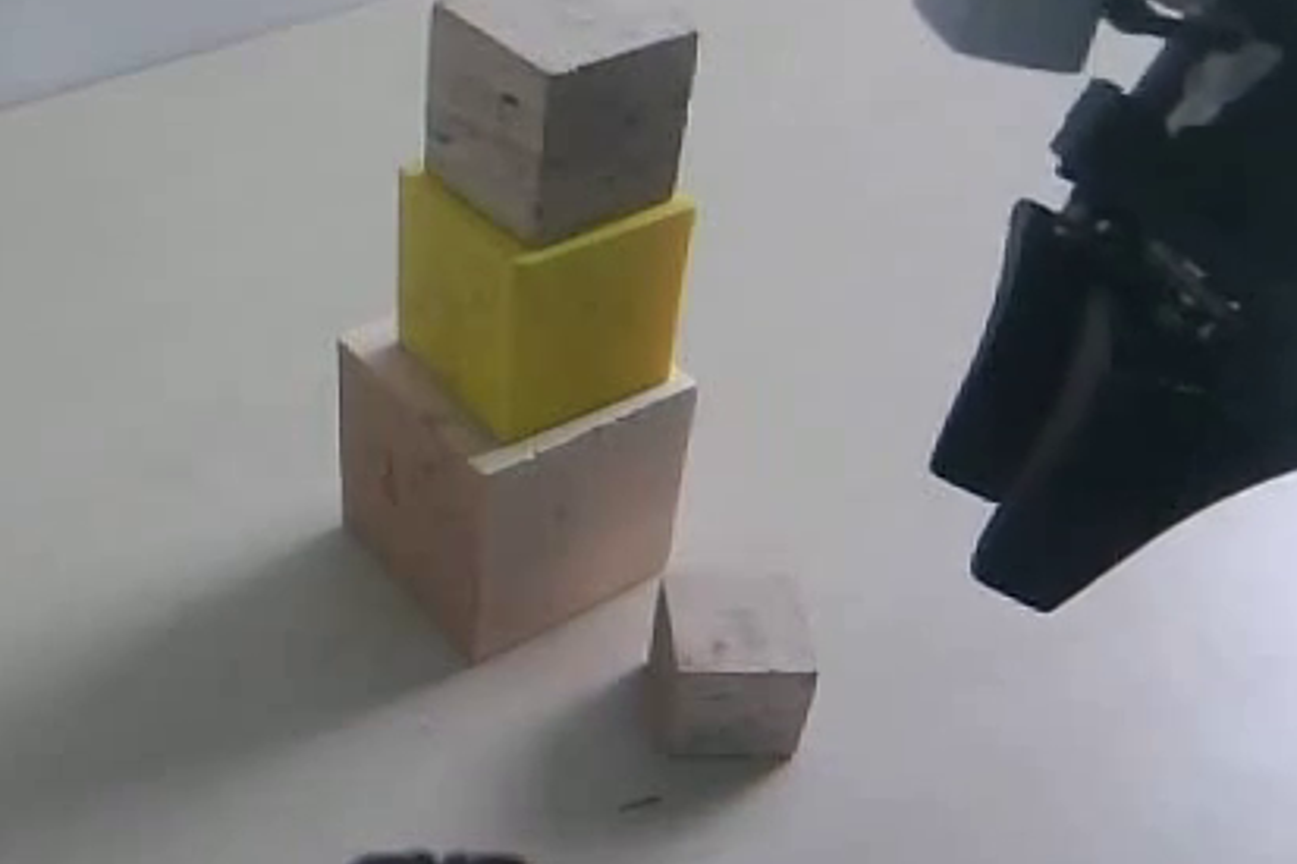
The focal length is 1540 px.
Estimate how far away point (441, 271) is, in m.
0.431
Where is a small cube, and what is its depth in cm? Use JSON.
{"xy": [733, 673], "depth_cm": 43.7}
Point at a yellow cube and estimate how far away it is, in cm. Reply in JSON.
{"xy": [538, 331], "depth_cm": 41.8}
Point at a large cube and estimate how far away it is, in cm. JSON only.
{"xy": [510, 535], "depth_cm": 45.4}
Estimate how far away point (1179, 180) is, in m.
0.300
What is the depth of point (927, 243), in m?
0.667
